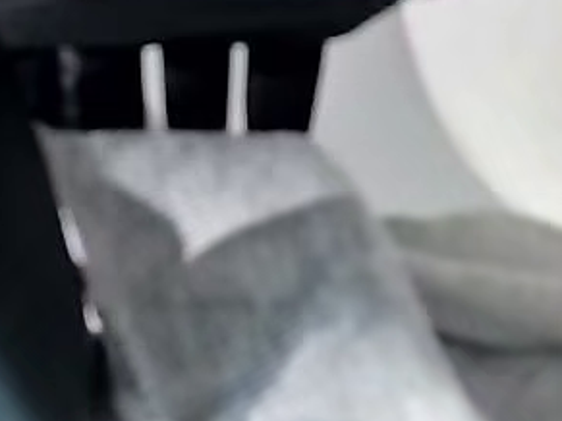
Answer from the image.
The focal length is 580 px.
From the lens, the spot at (194, 306) is about 9.9cm away.
The distance from the spot at (530, 97) to the spot at (294, 87) is 52.4cm.
The estimated depth of the spot at (294, 87) from the camera is 11.3cm.
Between the spot at (452, 350) and the spot at (530, 97), the object deeper in the scene is the spot at (530, 97).
In camera coordinates, the spot at (528, 120) has a depth of 58.5cm.
